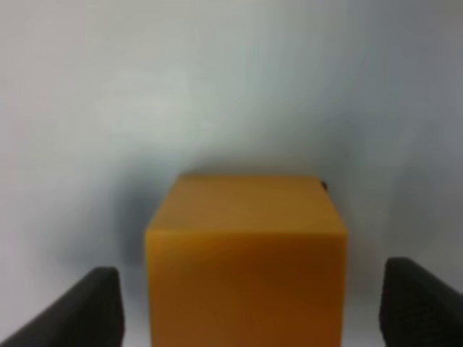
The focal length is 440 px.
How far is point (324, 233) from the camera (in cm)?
8.6
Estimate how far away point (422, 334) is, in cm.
10.2
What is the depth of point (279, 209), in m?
0.10
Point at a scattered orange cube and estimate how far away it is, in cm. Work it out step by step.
Pixel: (246, 253)
Edge pixels: (147, 260), (345, 260)
Span in pixels = 345 - 147 = 198 px
Actual span ≈ 3.9 cm
Distance = focal length * actual span / span in pixels = 440 * 3.9 / 198 = 8.7 cm
